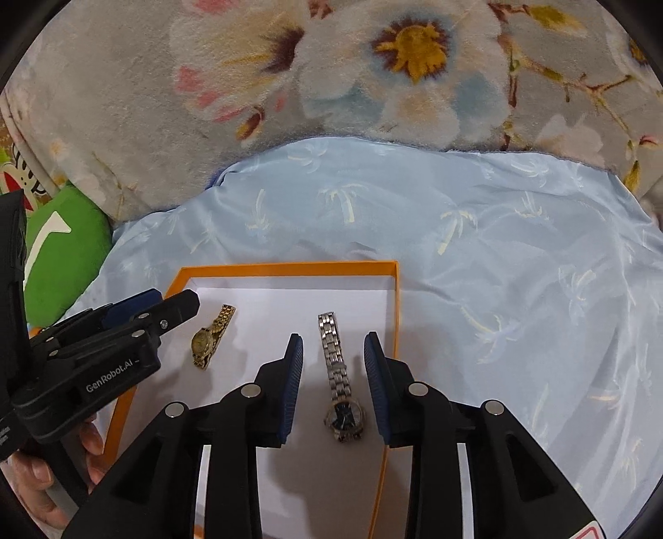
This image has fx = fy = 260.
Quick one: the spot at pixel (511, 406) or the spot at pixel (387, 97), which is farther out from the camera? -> Of the two, the spot at pixel (387, 97) and the spot at pixel (511, 406), the farther is the spot at pixel (387, 97).
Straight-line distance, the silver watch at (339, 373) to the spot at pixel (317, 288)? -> The 3D distance between the silver watch at (339, 373) and the spot at pixel (317, 288) comes to 7 cm.
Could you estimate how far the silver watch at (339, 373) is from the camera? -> The distance from the camera to the silver watch at (339, 373) comes out to 16 cm.
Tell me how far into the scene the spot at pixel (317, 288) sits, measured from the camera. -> The scene depth at the spot at pixel (317, 288) is 20 cm.
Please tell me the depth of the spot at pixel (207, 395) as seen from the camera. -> The spot at pixel (207, 395) appears at a camera distance of 16 cm.
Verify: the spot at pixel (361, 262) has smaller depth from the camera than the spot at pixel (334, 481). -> no
